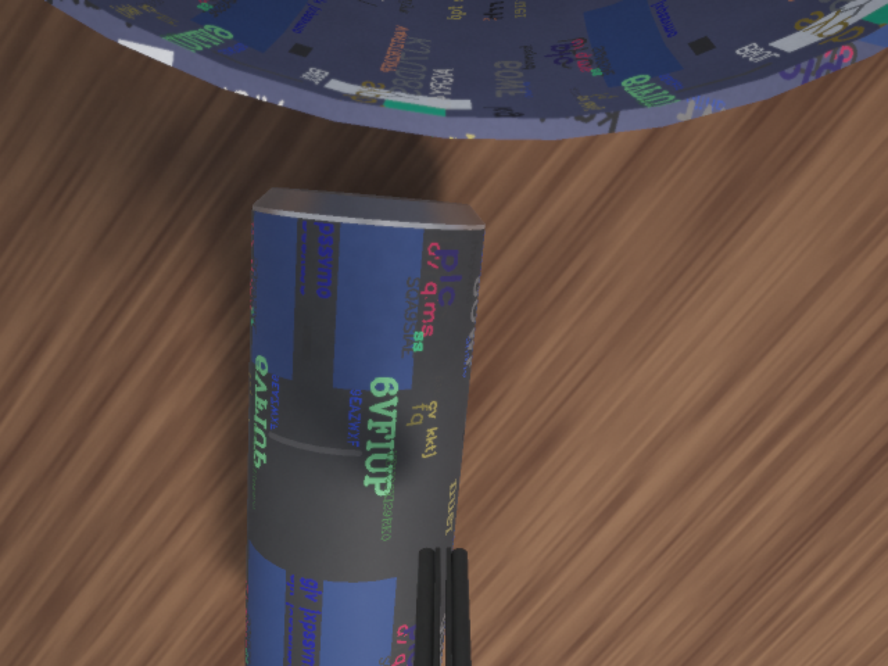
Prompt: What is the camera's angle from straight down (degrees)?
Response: 14

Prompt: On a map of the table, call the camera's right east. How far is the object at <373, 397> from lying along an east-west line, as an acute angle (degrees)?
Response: 85

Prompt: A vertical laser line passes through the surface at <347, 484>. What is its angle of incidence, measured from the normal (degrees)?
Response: 1

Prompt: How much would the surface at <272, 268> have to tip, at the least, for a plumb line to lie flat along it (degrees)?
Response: 46

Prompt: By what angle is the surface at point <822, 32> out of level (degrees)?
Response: 72

